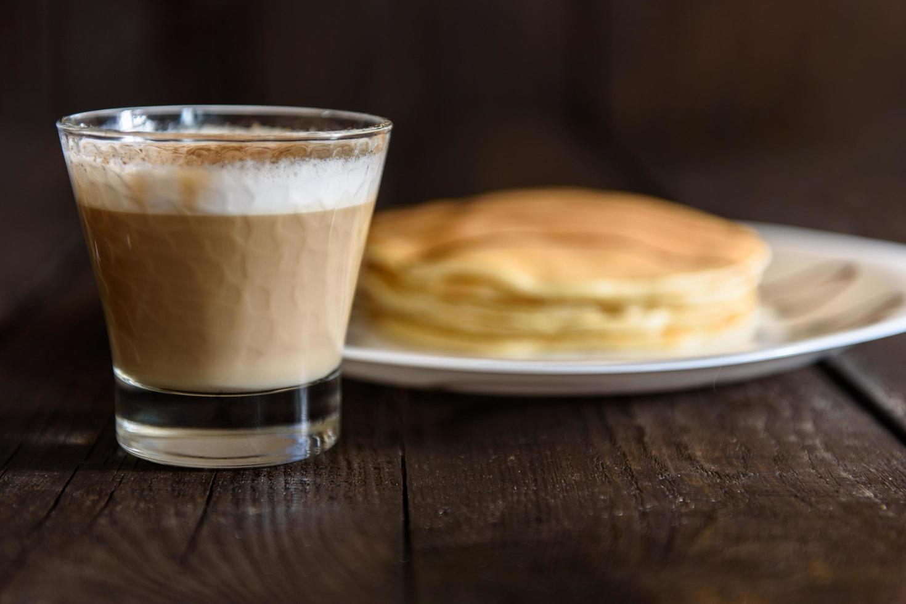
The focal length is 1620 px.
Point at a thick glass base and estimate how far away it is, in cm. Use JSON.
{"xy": [227, 424], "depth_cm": 40.1}
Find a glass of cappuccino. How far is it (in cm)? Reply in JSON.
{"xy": [225, 271], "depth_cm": 39.6}
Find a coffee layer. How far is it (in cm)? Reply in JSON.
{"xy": [227, 295], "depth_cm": 39.9}
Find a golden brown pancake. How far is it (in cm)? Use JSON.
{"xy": [560, 271], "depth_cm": 49.5}
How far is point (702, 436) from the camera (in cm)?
43.8
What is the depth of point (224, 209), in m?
0.388
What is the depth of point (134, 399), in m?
0.408
